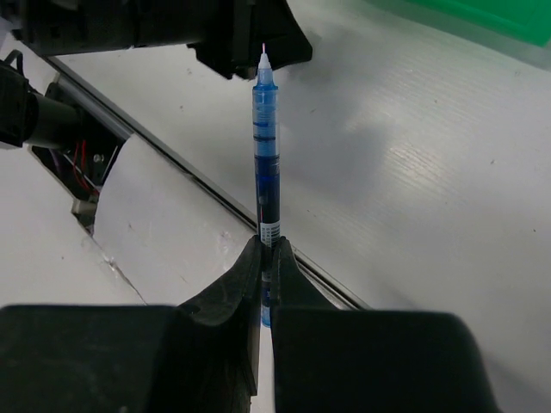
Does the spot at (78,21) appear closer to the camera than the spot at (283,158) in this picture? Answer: yes
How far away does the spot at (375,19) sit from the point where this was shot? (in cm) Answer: 27.8 centimetres
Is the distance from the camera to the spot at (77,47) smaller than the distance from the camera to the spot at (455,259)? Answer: yes
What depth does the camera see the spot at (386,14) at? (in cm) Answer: 27.4 centimetres
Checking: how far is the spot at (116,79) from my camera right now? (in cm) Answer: 43.3 centimetres
